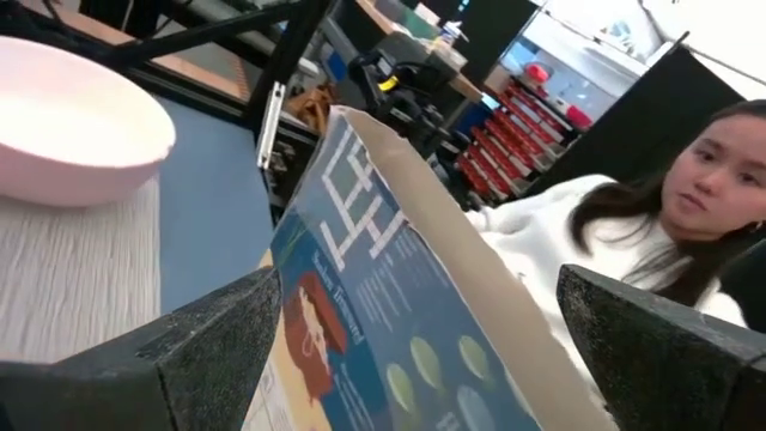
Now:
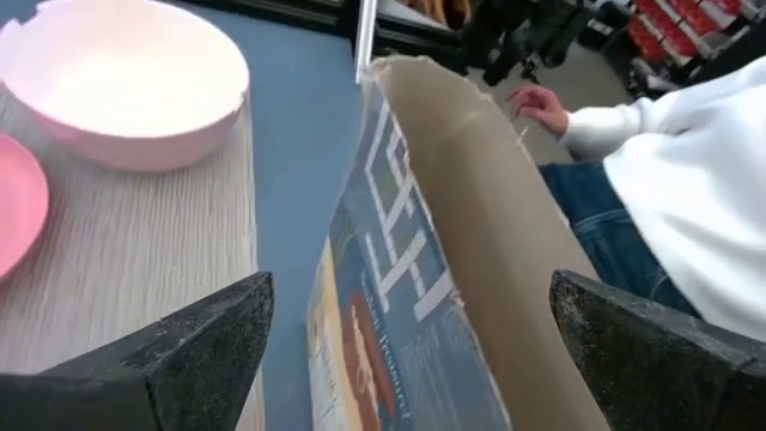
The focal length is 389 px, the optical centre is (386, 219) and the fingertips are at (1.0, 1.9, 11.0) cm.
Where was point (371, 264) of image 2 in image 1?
[327, 242]
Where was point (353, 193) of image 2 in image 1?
[308, 198]
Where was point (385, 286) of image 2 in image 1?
[341, 251]
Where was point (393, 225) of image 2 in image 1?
[350, 205]
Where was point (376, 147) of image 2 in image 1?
[337, 157]
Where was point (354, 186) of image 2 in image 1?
[309, 192]
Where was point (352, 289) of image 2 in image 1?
[302, 272]
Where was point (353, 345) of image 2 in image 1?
[300, 319]
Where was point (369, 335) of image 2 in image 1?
[321, 302]
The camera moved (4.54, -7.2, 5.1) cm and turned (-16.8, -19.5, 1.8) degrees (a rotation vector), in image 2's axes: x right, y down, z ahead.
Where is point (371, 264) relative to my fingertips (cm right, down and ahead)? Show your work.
In image 1: (327, 242)
Lens distortion: small
Without the rotation = (327, 242) rotated by (16.8, 19.5, -1.8) degrees = (461, 125)
Parallax in y = 125 − 264 = -139 px
Pixels from centre = 125 − 219 = -94 px
Depth = (focal length × move down − pixels from centre × move ahead) ÷ parallax = (389 × (-7.2) − (-94) × 5.1) ÷ (-139) = (-2800.8 − (-479.4)) ÷ (-139) = -2321.4 ÷ (-139) = 16.7 cm
Right of the camera = (x − centre x) × depth ÷ focal length = (371 − 386) × 16.7 ÷ 389 = -0.6 cm
Down from the camera = (y − centre y) × depth ÷ focal length = (264 − 219) × 16.7 ÷ 389 = 1.9 cm
From the fingertips = (right, down, depth) − fingertips = (-0.6, 1.9, 16.7) − (1.0, 1.9, 11.0) = (-1.6, 0.0, 5.7) cm
If I closed now, would that point be between the fingertips? no
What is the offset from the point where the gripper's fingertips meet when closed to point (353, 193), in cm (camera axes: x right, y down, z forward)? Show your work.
In image 1: (308, 198)
Lens distortion: small
Without the rotation = (308, 198) rotated by (16.8, 19.5, -1.8) degrees = (440, 78)
Parallax in y = 78 − 193 = -115 px
Pixels from centre = 78 − 219 = -141 px
Depth = (focal length × move down − pixels from centre × move ahead) ÷ parallax = (389 × (-7.2) − (-141) × 5.1) ÷ (-115) = (-2800.8 − (-719.1)) ÷ (-115) = -2081.7 ÷ (-115) = 18.1 cm
Right of the camera = (x − centre x) × depth ÷ focal length = (353 − 386) × 18.1 ÷ 389 = -1.5 cm
Down from the camera = (y − centre y) × depth ÷ focal length = (193 − 219) × 18.1 ÷ 389 = -1.2 cm
From the fingertips = (right, down, depth) − fingertips = (-1.5, -1.2, 18.1) − (1.0, 1.9, 11.0) = (-2.5, -3.1, 7.1) cm
If I closed now, would that point be between the fingertips? no
